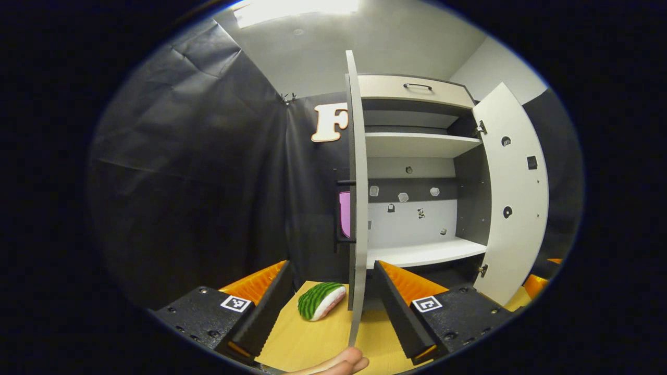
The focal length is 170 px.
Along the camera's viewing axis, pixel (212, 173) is thirty-nine centimetres out.
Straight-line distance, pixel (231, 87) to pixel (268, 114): thirty-four centimetres.
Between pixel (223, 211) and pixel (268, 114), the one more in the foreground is pixel (223, 211).
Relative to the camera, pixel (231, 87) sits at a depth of thirty-nine centimetres.
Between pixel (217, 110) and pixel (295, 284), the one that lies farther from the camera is pixel (295, 284).
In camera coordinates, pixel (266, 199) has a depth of seventy-four centimetres.
